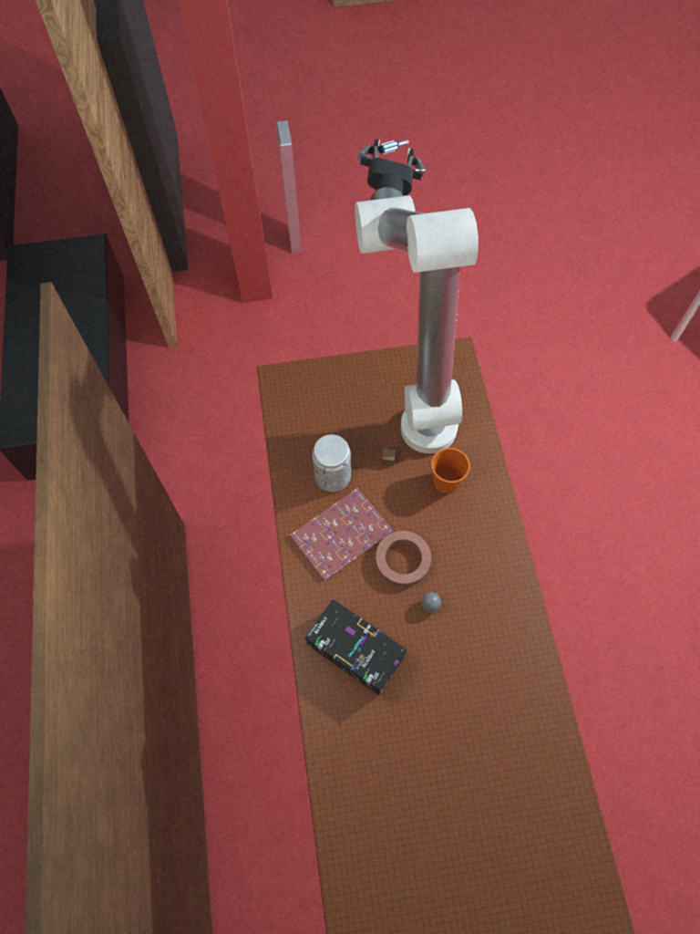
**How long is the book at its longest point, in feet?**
around 0.6 feet

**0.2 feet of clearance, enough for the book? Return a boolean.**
false

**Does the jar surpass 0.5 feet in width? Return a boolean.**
false

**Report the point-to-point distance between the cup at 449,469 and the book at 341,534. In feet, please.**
around 0.9 feet

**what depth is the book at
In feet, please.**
around 5.3 feet

